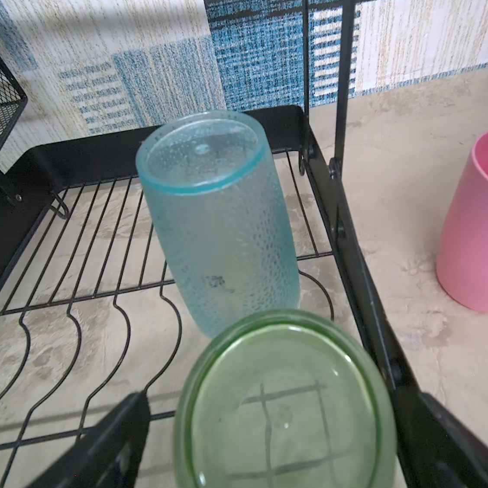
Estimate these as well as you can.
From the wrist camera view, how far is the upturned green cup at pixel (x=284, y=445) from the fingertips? approx 1.5 centimetres
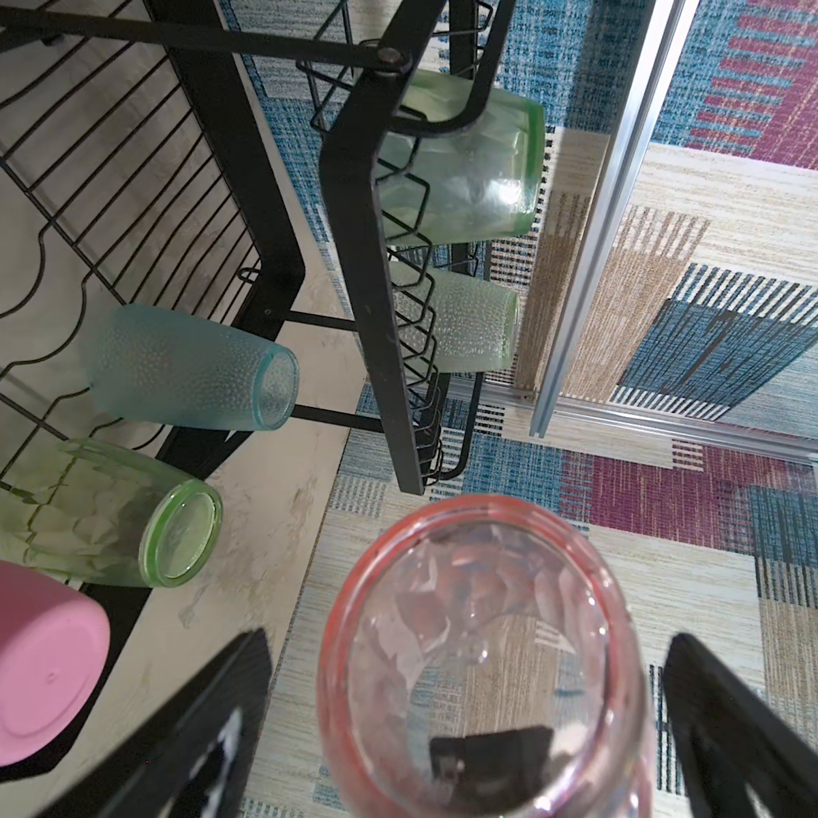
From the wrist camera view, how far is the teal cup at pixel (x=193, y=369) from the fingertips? approx 28.0 centimetres
